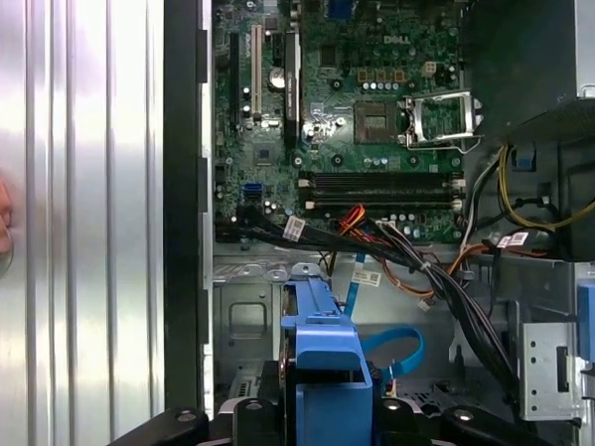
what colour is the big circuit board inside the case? the circuit board is green.
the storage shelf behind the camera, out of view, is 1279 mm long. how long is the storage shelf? the storage shelf is 1279 mm long.
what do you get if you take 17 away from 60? 60 minus 17 is 43.
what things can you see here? an open computer case, motherboard, memory slots, bundled cables, blue plastic parts, ribbed metal surface, gripper
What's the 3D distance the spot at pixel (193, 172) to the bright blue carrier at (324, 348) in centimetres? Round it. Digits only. 14
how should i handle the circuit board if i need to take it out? power off, ground yourself, hold the edges
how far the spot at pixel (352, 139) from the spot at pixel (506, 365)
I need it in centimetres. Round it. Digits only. 23
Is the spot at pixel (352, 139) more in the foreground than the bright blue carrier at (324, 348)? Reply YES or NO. NO
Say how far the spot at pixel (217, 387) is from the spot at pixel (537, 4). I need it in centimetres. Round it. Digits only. 42
